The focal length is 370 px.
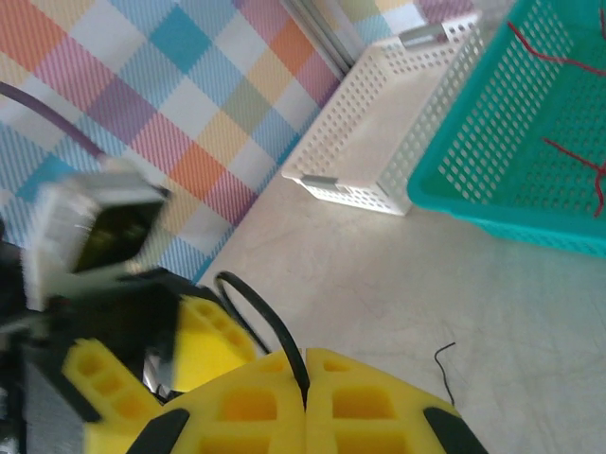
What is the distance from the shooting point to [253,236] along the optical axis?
2.309 ft

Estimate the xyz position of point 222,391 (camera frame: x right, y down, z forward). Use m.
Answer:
(-0.014, 0.031, 0.071)

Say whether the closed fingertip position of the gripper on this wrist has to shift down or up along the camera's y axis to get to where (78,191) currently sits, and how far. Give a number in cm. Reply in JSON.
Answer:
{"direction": "up", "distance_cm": 5.1}

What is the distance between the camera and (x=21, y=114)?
585 millimetres

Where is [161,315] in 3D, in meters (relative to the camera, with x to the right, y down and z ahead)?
(-0.081, 0.051, 0.218)

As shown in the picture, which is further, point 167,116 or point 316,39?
point 316,39

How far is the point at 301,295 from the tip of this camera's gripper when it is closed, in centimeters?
43.8

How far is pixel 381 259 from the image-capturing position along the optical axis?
467 millimetres

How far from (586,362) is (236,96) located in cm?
70.9

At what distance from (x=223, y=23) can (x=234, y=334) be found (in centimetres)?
70.7

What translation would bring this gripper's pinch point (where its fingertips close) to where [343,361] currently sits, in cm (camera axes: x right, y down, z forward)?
(0.8, -0.5, -1.0)

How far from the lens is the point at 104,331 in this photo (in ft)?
0.601

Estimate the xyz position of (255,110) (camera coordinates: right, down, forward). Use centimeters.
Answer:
(-9.3, -25.5, 80.0)

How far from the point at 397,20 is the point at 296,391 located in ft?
2.568

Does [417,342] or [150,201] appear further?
[417,342]

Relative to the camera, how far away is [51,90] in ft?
1.964

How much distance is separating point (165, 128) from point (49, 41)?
21.4 centimetres

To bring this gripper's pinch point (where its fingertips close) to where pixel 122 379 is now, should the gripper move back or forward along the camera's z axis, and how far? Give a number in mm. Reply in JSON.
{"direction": "forward", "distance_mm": 56}

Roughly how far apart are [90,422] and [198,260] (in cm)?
68.5

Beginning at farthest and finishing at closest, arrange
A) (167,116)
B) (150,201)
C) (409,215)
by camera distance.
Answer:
(167,116)
(409,215)
(150,201)

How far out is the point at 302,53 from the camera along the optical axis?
0.836m

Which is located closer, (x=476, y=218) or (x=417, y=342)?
(x=476, y=218)

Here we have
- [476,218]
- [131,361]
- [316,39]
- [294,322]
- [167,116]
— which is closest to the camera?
[131,361]

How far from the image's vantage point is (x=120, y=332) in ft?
0.635

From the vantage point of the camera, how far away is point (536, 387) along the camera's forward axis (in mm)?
290

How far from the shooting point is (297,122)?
86.5 cm

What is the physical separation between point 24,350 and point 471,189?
1.250 ft
